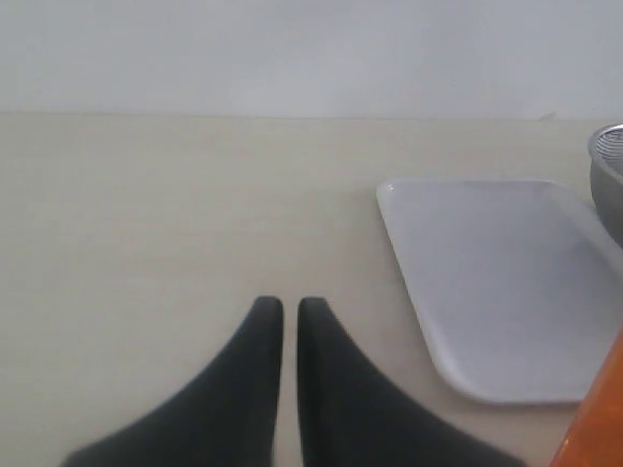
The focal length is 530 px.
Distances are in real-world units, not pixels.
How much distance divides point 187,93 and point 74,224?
24.5cm

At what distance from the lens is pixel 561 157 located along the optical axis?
0.621m

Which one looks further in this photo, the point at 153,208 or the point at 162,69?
the point at 162,69

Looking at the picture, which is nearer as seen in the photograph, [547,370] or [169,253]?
[547,370]

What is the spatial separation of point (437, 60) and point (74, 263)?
476 mm

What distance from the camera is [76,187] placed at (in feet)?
1.670

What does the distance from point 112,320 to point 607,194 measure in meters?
0.397

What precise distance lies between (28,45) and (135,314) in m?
0.386

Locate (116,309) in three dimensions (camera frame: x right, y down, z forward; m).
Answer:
(-0.141, 0.055, 0.385)

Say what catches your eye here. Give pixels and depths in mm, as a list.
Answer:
- white tray (504, 290): 432 mm

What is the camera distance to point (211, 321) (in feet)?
1.247

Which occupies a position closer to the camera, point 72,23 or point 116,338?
point 116,338

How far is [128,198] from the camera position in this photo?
0.500 metres

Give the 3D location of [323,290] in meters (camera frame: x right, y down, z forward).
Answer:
(0.010, 0.044, 0.414)

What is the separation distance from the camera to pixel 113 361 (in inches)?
13.70

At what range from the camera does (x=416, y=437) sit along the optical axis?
6.9cm

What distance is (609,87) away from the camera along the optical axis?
0.696 m

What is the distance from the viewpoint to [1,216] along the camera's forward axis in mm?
465
